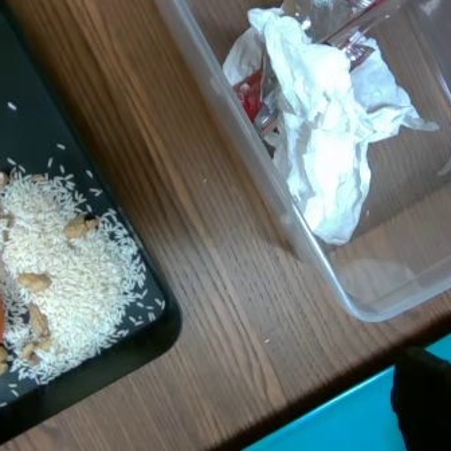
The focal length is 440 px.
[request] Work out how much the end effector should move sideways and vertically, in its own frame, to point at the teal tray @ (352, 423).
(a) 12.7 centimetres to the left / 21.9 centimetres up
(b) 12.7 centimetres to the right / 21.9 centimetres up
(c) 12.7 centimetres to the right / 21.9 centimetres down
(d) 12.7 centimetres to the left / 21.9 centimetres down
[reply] (c) 12.7 centimetres to the right / 21.9 centimetres down
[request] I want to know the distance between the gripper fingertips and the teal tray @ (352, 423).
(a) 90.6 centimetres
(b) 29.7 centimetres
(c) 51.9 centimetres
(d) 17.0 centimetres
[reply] (b) 29.7 centimetres
